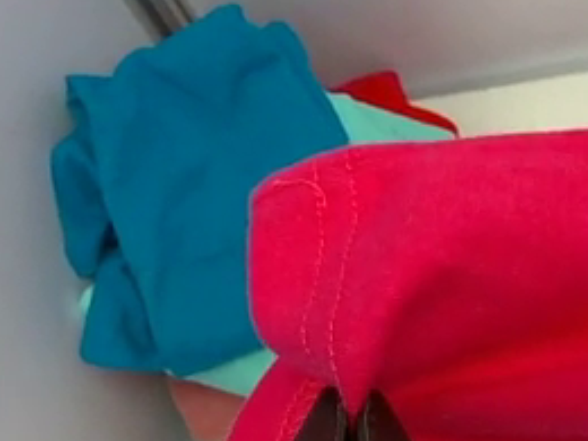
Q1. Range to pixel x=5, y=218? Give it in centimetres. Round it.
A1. 50 centimetres

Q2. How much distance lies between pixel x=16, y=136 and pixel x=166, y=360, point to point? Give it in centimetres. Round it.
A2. 15 centimetres

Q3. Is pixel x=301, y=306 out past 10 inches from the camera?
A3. No

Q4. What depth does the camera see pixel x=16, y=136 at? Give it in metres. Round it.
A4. 0.52 metres

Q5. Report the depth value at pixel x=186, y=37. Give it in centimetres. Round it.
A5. 56 centimetres

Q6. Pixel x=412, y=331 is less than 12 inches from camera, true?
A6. Yes

